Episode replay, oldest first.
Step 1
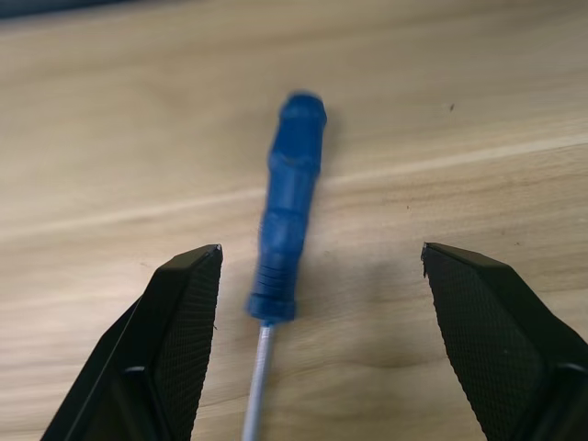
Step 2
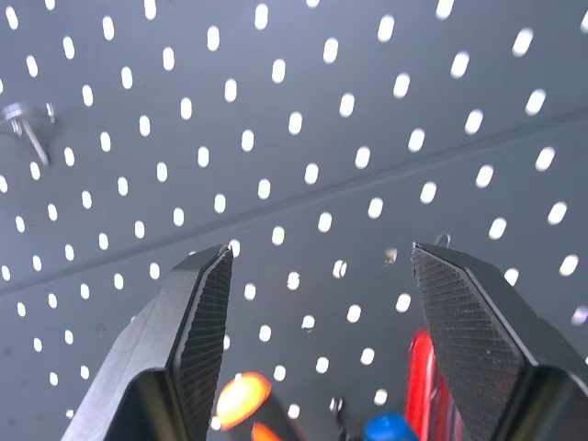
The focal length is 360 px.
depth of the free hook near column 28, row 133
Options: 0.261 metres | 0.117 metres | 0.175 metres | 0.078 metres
0.175 metres
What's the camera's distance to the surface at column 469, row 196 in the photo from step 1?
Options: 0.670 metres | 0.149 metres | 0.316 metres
0.149 metres
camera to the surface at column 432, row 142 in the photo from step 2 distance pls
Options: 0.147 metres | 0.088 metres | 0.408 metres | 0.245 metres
0.147 metres
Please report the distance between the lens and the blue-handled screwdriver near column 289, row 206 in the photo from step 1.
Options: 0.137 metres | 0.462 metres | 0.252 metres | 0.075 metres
0.137 metres
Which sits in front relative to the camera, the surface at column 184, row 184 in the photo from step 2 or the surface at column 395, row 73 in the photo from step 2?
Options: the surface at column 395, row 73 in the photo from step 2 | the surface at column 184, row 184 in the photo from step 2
the surface at column 395, row 73 in the photo from step 2
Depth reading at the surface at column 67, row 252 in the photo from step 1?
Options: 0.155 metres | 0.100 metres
0.155 metres
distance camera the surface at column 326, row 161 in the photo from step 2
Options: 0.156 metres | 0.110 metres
0.156 metres
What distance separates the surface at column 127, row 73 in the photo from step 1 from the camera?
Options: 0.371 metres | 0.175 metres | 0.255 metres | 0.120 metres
0.175 metres
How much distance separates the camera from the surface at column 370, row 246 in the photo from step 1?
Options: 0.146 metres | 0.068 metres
0.146 metres
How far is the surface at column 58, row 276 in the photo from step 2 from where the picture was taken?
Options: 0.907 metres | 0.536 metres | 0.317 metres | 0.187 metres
0.187 metres
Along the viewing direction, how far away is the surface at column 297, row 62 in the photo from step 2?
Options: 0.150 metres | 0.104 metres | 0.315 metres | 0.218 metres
0.150 metres
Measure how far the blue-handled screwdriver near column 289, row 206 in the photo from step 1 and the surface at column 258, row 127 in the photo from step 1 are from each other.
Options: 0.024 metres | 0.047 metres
0.047 metres
